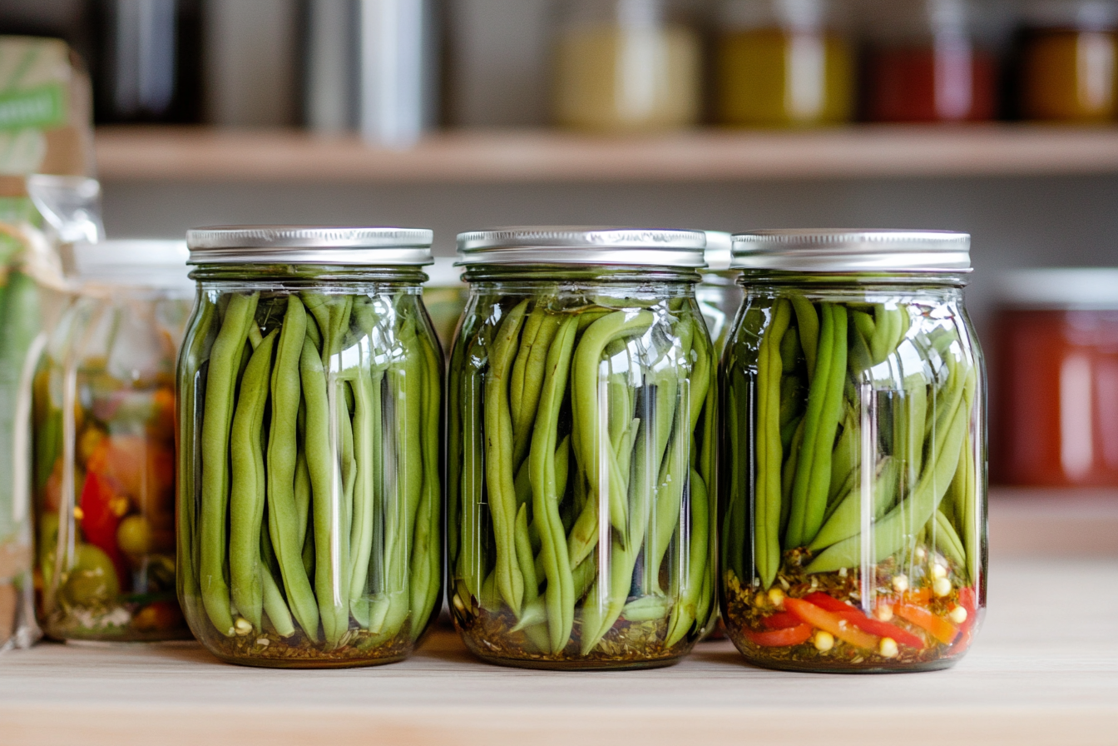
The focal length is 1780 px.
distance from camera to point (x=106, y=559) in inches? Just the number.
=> 28.1
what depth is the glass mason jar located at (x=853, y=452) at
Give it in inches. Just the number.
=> 25.5
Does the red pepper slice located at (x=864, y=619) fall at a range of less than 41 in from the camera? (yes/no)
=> yes
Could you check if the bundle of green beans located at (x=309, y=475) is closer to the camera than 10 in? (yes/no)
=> no
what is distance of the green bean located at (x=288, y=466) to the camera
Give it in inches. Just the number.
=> 25.5
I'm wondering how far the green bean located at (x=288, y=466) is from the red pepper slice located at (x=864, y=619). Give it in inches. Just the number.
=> 8.6
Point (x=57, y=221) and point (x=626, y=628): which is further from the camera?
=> point (x=57, y=221)
